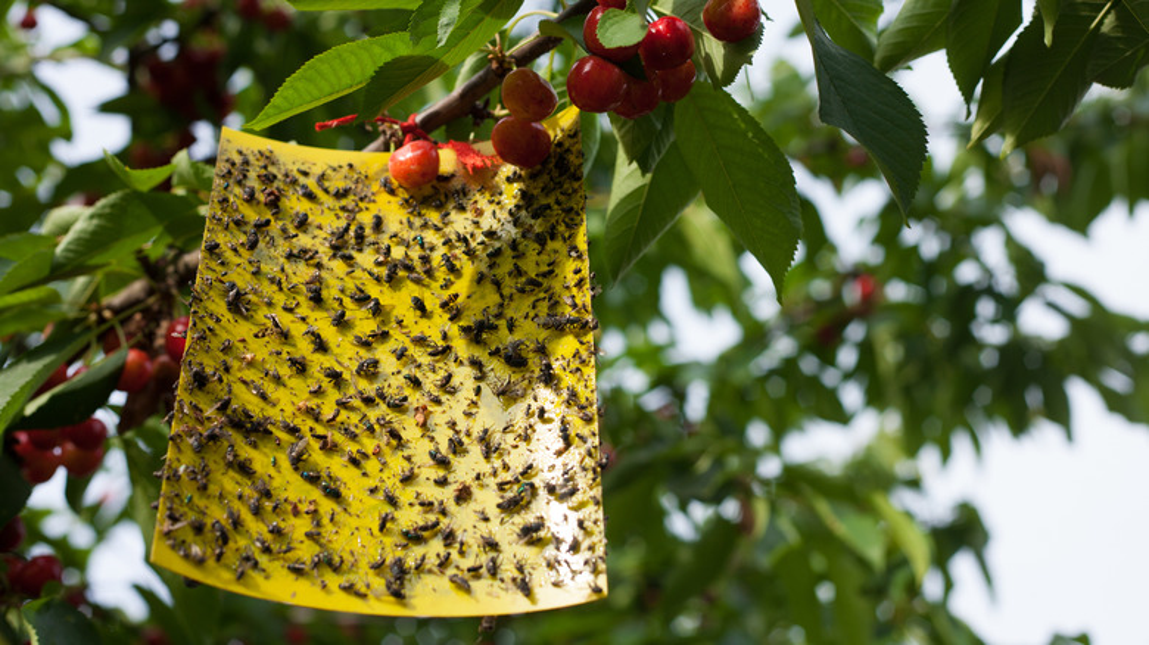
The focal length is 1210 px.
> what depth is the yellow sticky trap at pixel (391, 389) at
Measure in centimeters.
47.0 cm.
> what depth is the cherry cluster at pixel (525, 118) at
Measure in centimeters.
50.4 cm.
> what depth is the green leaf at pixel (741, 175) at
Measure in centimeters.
53.6 cm.
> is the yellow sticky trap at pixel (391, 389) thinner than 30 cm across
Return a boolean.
True
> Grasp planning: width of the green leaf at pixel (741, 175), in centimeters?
3.9 cm.
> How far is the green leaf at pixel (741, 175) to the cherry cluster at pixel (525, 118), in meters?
0.102 m.
